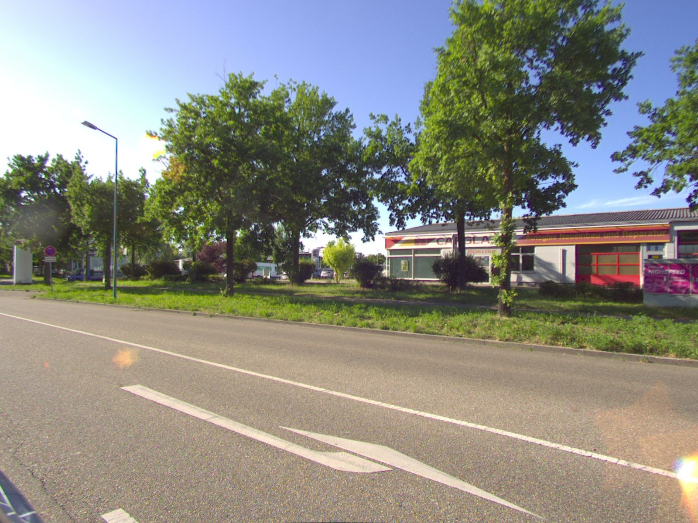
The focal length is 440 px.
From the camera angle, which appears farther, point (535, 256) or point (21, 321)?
point (535, 256)

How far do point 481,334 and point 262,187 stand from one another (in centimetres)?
1037

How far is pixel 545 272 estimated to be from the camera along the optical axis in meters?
29.8

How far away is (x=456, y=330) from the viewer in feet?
36.2

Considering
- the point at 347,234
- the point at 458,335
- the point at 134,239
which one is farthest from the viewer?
the point at 134,239

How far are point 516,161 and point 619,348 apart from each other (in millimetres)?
4800

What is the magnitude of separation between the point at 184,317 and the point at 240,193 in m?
4.88

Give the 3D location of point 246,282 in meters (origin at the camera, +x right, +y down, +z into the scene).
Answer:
(-7.77, 1.51, 32.62)

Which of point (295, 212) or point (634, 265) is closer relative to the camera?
point (295, 212)

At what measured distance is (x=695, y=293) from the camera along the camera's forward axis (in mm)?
14872

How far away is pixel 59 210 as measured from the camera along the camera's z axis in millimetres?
32436

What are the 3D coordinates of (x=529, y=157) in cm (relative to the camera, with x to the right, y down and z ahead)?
(444, -248, 1086)

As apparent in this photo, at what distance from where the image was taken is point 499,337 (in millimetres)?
10136

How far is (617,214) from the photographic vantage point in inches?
1310

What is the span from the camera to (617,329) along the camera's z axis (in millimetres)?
10072

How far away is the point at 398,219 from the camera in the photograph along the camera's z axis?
72.1ft

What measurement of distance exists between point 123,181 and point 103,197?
166cm

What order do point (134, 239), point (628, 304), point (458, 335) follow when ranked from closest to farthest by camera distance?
point (458, 335) → point (628, 304) → point (134, 239)

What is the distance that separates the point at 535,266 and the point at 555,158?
2102 centimetres

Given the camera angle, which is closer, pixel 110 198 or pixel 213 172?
pixel 213 172

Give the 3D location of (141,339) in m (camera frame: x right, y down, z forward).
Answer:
(-4.79, 1.75, 9.90)

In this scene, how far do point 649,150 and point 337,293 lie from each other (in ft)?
51.9

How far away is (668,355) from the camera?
27.0 ft
